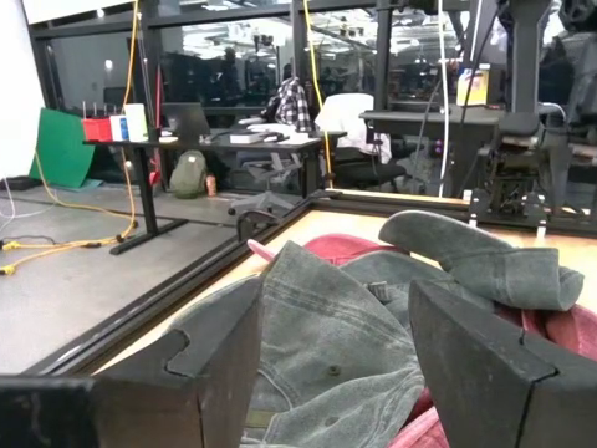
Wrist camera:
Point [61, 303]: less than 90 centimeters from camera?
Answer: No
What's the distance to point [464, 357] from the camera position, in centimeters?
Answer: 7.6 centimeters
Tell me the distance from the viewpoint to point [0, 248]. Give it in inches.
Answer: 95.4 inches
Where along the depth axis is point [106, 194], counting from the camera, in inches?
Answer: 135.8 inches
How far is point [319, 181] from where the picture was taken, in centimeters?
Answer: 232.5 centimeters
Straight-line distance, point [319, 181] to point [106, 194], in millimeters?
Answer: 2090 millimeters
